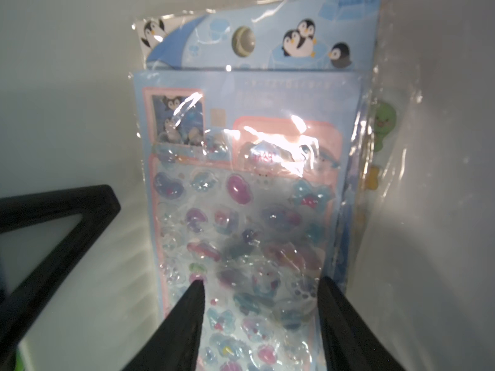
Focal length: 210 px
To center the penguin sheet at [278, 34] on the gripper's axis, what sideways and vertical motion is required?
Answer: 0.3 cm right and 9.7 cm up.
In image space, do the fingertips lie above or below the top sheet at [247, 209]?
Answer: Below.
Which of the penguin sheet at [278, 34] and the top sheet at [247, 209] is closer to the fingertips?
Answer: The top sheet.
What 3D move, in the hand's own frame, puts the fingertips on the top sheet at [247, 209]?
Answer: 0.8 cm left, 3.0 cm up and 2.1 cm forward.
